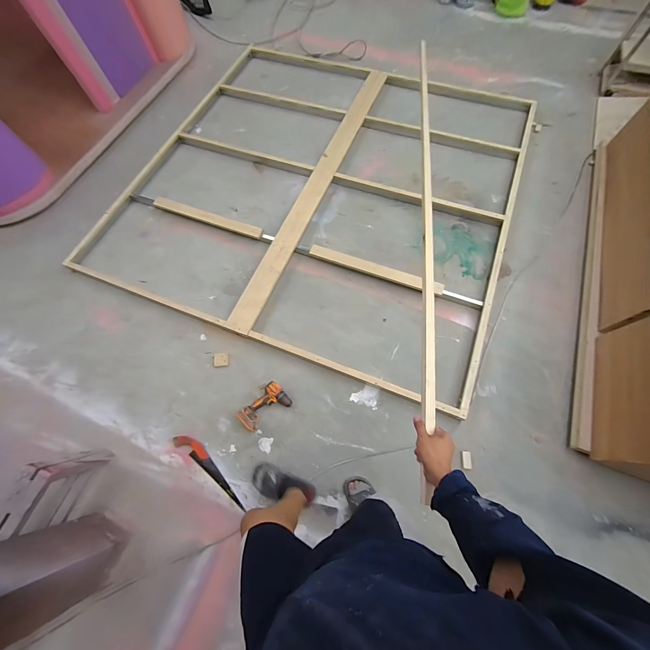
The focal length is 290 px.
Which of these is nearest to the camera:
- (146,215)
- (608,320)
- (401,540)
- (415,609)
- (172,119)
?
(415,609)

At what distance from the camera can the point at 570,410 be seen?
4.106ft

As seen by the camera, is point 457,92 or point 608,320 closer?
point 608,320

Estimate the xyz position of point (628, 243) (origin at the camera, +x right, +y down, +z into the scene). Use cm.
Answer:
(137.9, -36.9, 130.0)

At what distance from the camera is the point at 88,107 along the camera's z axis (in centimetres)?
186.3

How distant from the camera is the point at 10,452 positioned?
1.383 meters

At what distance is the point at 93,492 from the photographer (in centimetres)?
120.5

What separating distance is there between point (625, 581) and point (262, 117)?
298.5 cm

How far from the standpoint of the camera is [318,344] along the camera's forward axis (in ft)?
4.973

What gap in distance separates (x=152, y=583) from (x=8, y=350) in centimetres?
131.3

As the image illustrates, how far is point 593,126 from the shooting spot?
184.8 centimetres

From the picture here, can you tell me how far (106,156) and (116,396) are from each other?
1744 millimetres

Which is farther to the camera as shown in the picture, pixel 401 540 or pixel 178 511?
pixel 178 511

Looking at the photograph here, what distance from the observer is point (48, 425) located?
143.0 centimetres

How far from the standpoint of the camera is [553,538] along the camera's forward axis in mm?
1076

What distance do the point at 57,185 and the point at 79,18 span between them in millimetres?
929

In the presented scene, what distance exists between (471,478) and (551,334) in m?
0.802

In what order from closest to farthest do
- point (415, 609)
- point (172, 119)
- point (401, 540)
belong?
point (415, 609) → point (401, 540) → point (172, 119)

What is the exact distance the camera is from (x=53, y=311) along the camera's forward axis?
4.971 feet

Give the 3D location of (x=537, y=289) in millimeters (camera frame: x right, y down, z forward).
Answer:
(1119, -186, 1509)

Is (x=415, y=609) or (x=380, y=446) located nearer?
(x=415, y=609)

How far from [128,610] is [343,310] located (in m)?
1.484

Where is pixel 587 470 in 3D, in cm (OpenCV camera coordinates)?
(106.8, 59.4, 116.5)
